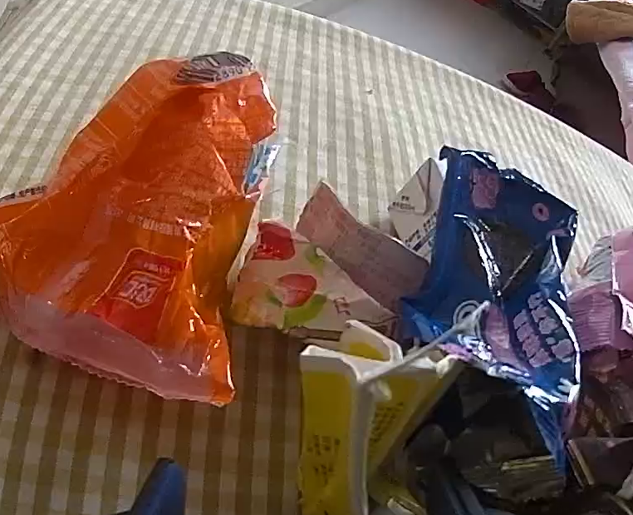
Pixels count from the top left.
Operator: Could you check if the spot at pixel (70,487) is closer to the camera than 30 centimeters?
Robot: Yes.
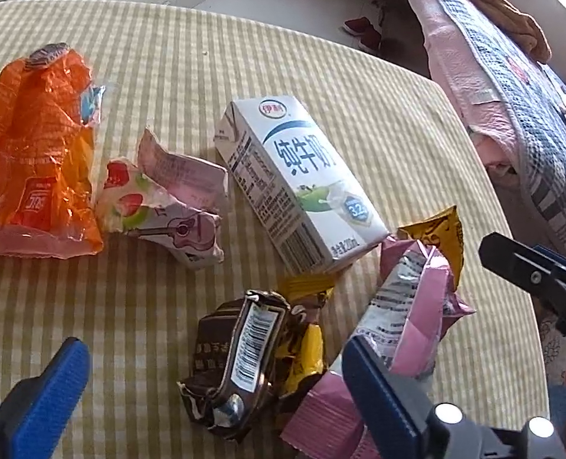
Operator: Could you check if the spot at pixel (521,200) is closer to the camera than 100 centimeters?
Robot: Yes.
